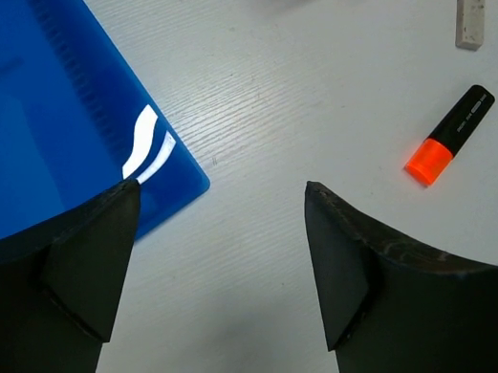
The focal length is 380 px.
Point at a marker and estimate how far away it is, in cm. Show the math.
Pixel: (439, 148)
Endpoints: (439, 124), (463, 144)
Span in the image = sqrt((463 - 439)^2 + (144 - 124)^2) = 31 px
Physical span ≈ 2.6 cm
Distance = focal length * physical span / span in the image = 380 * 2.6 / 31 = 31.9 cm
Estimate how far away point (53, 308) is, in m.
0.08
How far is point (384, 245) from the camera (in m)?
0.08
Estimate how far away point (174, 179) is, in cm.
30.3
